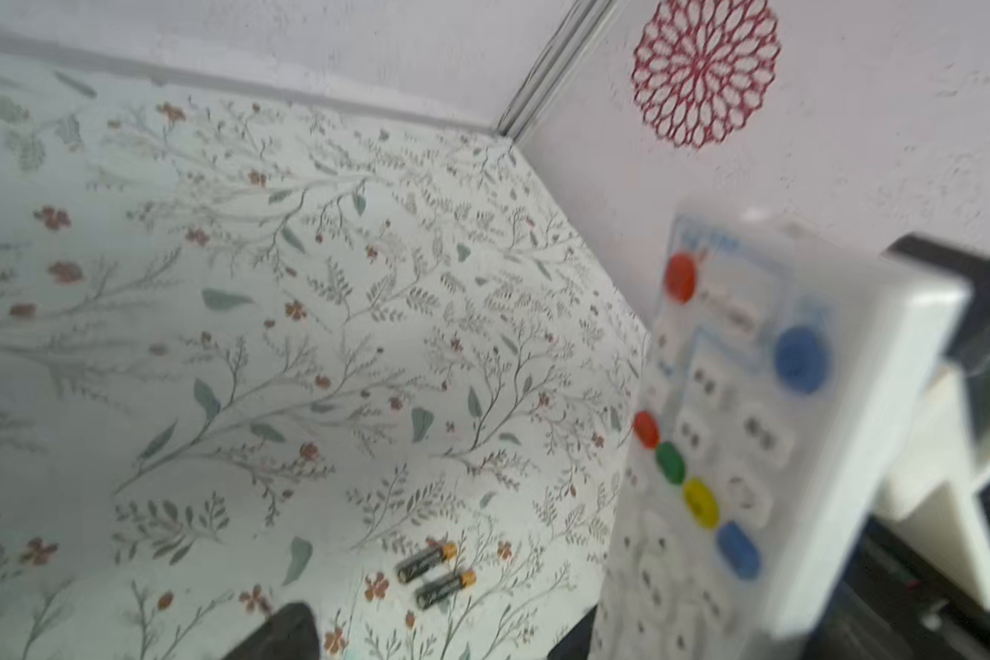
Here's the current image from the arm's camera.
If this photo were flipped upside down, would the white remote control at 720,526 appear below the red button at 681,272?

no

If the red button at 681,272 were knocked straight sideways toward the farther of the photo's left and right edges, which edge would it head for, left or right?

left

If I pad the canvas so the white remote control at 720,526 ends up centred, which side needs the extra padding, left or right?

right

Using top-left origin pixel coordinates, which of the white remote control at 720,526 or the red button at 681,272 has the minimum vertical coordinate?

the red button

